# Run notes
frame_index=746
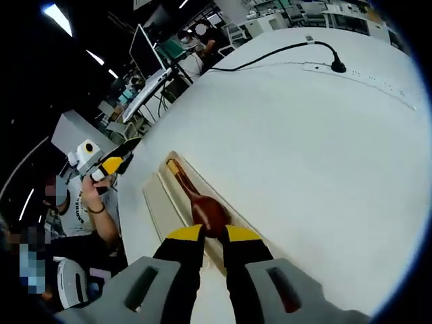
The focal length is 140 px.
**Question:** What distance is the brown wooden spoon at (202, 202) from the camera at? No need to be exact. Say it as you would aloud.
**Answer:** sixteen centimetres

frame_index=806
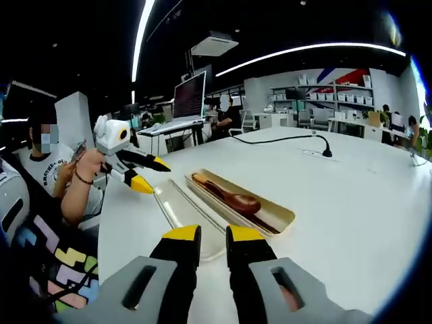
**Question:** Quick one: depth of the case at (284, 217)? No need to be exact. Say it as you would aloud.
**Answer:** sixteen centimetres

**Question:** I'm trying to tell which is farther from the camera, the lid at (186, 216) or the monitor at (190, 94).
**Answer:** the monitor

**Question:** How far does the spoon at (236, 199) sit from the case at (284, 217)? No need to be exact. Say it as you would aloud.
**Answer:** seven centimetres

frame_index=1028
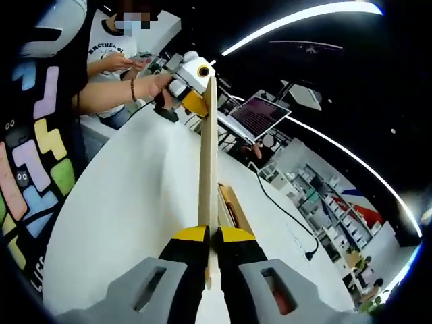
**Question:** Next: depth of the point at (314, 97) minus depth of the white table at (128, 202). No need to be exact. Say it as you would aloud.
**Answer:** two hundred nine centimetres

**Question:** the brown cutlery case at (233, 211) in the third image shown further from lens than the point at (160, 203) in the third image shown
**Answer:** yes

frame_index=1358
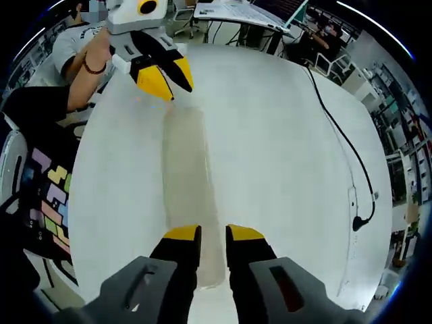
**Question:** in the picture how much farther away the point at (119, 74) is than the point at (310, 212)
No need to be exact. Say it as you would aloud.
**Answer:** six centimetres

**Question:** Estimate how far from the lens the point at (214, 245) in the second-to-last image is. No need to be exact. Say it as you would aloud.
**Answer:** ten centimetres

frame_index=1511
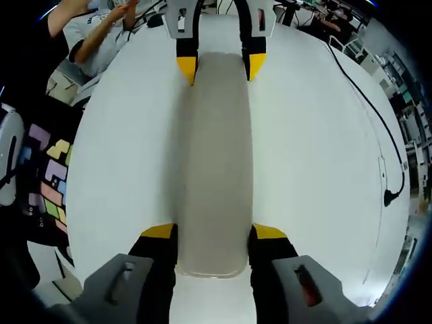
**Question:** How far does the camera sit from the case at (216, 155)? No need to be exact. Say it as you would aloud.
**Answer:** eleven centimetres

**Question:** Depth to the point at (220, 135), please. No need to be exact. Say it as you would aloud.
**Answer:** eleven centimetres

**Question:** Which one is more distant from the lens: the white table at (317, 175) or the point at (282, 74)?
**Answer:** the point at (282, 74)

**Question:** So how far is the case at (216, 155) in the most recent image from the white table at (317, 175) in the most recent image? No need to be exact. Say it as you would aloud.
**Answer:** twelve centimetres

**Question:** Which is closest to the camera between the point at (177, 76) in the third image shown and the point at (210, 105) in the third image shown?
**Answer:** the point at (210, 105) in the third image shown

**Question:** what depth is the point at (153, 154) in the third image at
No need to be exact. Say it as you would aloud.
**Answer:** twenty-four centimetres

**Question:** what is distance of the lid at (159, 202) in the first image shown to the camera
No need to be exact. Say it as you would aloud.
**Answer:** twenty-five centimetres

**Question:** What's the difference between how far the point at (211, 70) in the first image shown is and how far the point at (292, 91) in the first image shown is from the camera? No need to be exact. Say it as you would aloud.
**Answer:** thirty-two centimetres

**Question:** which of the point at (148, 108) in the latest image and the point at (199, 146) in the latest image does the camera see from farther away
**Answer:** the point at (148, 108) in the latest image

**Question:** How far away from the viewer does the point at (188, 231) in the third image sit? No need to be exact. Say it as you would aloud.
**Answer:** nine centimetres

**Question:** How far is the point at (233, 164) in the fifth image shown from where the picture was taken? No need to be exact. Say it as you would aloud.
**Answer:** ten centimetres

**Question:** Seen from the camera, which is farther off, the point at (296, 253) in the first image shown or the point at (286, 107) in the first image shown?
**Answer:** the point at (286, 107) in the first image shown

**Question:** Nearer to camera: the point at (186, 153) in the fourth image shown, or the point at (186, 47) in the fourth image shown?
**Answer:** the point at (186, 153) in the fourth image shown

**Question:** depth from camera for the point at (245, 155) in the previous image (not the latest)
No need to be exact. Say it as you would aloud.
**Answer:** twenty-one centimetres

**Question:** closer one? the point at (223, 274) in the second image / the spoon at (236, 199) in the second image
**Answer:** the point at (223, 274) in the second image

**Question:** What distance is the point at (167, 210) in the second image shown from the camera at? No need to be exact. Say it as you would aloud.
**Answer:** twenty-three centimetres

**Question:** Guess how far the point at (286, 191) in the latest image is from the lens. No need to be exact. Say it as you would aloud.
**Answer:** thirteen centimetres

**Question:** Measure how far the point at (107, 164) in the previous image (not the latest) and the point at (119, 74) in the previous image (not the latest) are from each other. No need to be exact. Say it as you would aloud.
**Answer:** twenty-five centimetres

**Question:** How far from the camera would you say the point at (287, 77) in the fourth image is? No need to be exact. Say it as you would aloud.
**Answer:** thirty-one centimetres

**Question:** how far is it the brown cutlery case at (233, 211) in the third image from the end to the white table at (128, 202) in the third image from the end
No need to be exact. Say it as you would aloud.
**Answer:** eighteen centimetres

